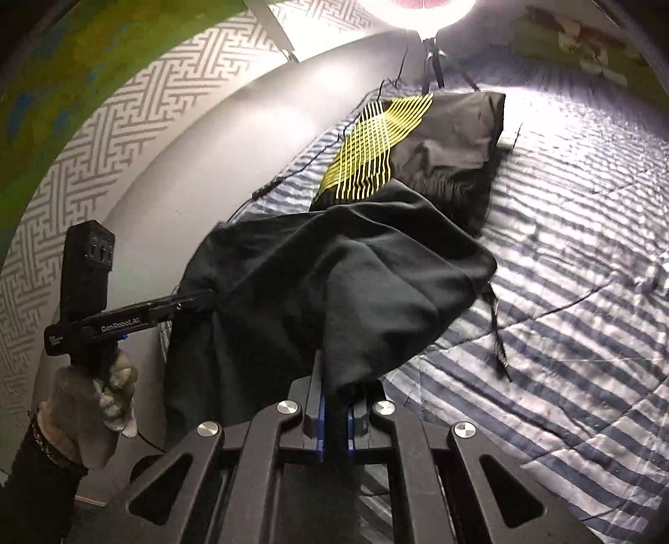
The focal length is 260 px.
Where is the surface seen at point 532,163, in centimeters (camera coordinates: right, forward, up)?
(26.1, 23.5, 16.5)

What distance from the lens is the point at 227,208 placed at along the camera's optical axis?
48.2 cm

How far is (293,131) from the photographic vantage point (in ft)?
1.626

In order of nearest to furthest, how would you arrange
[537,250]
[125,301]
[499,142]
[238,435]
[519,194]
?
[238,435] < [537,250] < [519,194] < [499,142] < [125,301]

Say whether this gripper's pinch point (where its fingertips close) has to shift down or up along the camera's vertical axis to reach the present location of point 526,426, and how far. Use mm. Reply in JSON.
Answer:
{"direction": "down", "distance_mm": 59}

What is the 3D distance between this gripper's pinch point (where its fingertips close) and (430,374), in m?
0.092

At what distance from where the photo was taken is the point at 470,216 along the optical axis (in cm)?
23.3

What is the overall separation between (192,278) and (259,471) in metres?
0.211

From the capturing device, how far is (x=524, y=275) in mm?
179

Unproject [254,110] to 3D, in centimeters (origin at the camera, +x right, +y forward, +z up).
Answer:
(-16.2, 41.7, 36.3)

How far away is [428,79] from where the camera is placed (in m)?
0.566

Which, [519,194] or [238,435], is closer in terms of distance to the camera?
[238,435]

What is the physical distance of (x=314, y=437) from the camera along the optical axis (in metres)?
0.068

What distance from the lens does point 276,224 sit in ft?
0.755

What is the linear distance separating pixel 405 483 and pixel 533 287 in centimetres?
20.1

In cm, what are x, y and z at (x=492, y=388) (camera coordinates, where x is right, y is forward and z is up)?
(11.3, 14.9, -7.2)

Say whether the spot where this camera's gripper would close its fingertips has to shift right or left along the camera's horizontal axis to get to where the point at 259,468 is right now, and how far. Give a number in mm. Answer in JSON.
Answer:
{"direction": "left", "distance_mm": 19}

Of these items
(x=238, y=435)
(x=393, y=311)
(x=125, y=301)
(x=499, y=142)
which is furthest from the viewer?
(x=125, y=301)

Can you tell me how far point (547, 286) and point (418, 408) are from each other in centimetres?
14.9

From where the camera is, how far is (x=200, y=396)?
187 millimetres

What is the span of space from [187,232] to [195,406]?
37.7 centimetres

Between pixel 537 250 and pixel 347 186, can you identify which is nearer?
pixel 537 250

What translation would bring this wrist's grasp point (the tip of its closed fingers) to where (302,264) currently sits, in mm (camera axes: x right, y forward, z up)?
(-24, 52, 53)

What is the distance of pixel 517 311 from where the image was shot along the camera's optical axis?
6.61 inches

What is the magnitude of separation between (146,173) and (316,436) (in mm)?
495

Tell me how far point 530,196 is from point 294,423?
0.308 meters

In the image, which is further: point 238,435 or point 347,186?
point 347,186
